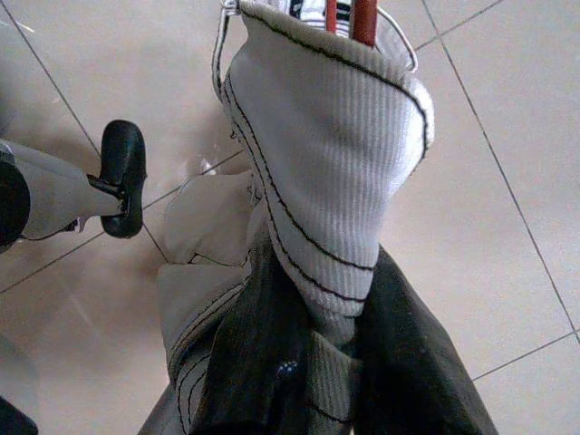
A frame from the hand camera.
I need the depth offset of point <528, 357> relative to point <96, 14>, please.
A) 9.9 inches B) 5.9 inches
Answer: B) 5.9 inches
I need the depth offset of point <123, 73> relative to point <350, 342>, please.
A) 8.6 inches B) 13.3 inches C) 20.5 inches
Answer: C) 20.5 inches
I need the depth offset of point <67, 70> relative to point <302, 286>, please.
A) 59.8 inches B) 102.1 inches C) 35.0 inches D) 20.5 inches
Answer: D) 20.5 inches
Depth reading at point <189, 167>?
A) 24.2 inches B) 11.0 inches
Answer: A) 24.2 inches
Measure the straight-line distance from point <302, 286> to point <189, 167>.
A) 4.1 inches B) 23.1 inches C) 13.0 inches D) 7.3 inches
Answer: B) 23.1 inches
